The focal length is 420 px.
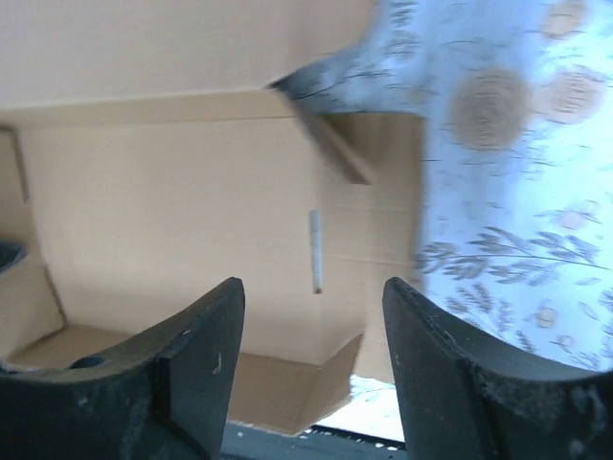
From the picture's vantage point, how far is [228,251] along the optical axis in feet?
0.995

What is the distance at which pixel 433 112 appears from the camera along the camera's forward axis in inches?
9.51

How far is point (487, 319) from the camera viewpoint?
0.856 feet

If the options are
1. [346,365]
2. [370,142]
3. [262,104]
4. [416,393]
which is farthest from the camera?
[346,365]

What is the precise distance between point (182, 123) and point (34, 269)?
20.5 centimetres

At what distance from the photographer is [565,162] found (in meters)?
0.225

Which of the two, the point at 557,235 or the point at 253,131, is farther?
the point at 253,131

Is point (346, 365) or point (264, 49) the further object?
point (346, 365)

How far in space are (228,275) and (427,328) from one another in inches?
9.15

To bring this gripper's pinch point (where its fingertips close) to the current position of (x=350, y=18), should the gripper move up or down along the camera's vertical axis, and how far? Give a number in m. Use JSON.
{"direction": "up", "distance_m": 0.111}

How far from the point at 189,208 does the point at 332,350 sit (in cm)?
14.7

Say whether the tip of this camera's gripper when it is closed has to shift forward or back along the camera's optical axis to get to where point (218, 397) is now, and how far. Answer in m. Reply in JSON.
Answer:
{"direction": "back", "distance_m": 0.038}

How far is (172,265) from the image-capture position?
324mm

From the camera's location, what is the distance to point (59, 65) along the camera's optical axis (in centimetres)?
23.5

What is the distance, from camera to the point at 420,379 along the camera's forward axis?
0.096m

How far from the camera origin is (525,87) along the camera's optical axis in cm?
22.3

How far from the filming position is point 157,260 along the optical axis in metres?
0.327

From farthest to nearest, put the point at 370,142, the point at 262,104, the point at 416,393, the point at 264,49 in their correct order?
the point at 370,142, the point at 262,104, the point at 264,49, the point at 416,393

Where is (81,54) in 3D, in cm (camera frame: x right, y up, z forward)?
(-12.3, 9.7, 22.9)

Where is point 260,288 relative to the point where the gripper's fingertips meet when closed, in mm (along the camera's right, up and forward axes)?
(-36, -23, 153)

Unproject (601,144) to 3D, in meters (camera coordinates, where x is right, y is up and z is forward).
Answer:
(0.159, 0.046, 0.218)

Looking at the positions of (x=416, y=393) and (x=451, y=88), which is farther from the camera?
(x=451, y=88)

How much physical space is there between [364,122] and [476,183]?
77 millimetres

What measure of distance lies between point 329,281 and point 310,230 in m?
0.037

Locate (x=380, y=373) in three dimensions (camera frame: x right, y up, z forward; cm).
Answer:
(5.3, -10.2, 29.3)

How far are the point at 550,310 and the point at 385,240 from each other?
109 millimetres

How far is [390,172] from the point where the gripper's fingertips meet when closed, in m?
0.131
